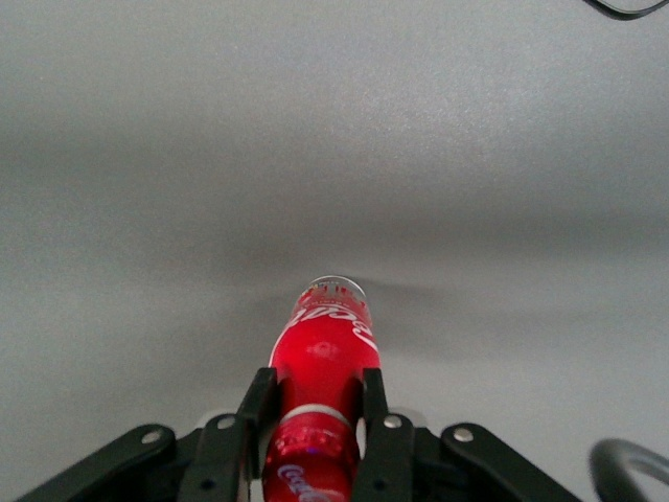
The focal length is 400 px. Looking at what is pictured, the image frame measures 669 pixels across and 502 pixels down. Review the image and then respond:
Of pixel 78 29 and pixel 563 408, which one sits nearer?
pixel 78 29

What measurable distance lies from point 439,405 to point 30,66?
35.9 cm

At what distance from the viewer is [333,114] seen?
10.55 inches

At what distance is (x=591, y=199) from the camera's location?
28.0 centimetres

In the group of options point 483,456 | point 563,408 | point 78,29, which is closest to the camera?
point 483,456

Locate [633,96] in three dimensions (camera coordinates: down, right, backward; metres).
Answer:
(-0.106, 0.202, -0.273)

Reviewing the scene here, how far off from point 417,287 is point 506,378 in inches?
3.77

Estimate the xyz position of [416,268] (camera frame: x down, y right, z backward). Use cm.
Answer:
(1.2, 5.4, -28.1)

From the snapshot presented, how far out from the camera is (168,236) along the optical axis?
10.75 inches

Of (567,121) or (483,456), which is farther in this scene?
(567,121)

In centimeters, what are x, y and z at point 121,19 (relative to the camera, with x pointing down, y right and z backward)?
(-15.0, -14.0, -25.7)

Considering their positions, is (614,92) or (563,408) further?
(563,408)

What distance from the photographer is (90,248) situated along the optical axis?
272 mm

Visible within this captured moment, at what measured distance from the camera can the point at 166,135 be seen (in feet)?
0.872

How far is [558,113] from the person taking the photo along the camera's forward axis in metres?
0.273

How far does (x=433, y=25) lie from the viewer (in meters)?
0.264

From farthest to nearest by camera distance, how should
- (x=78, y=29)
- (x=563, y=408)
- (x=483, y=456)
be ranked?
(x=563, y=408)
(x=78, y=29)
(x=483, y=456)

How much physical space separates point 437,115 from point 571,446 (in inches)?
10.37

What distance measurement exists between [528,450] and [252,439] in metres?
0.265

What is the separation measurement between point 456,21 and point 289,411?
262mm

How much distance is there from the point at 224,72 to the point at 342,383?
0.218 metres

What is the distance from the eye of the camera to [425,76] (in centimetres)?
26.7

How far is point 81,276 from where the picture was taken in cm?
27.4
